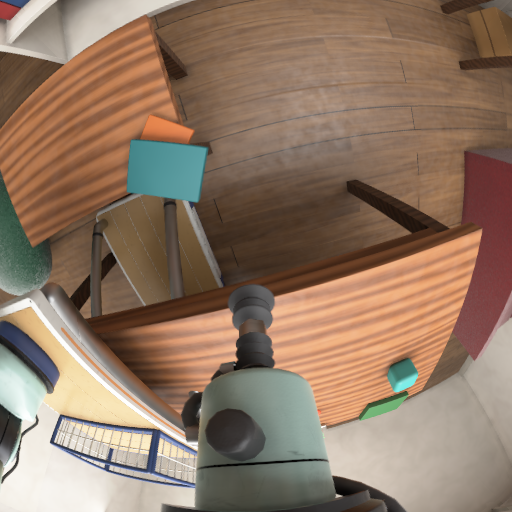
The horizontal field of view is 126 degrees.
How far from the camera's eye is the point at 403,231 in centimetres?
128.2

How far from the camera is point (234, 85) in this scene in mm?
871

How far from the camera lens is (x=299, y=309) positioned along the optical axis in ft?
1.59

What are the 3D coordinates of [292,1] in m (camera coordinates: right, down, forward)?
(0.180, -1.252, 0.636)

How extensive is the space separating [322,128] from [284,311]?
0.93 metres

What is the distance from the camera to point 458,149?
100.9 cm

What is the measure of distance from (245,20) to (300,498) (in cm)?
134.6

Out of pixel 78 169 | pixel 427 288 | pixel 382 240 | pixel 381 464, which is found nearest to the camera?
pixel 427 288

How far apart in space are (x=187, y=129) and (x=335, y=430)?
4095 millimetres

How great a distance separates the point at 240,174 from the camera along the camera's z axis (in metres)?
1.08

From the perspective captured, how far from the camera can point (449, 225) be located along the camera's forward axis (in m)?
1.28

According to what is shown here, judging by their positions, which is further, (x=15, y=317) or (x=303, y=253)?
(x=303, y=253)

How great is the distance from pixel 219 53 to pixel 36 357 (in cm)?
125.4

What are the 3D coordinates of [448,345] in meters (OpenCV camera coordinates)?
(2.436, 1.133, 2.080)

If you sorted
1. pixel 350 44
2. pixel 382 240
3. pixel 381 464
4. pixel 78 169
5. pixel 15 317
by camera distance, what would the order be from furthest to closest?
pixel 381 464 > pixel 382 240 > pixel 350 44 > pixel 78 169 > pixel 15 317

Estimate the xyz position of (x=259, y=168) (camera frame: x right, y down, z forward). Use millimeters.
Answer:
(17, -425, 1076)

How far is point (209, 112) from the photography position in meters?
0.93

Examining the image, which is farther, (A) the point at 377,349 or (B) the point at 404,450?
(B) the point at 404,450

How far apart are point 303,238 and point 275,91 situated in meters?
0.79

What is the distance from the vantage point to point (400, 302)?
19.84 inches

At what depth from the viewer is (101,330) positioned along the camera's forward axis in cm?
51.1

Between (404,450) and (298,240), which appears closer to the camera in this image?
(298,240)

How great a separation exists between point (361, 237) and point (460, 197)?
2.942 ft
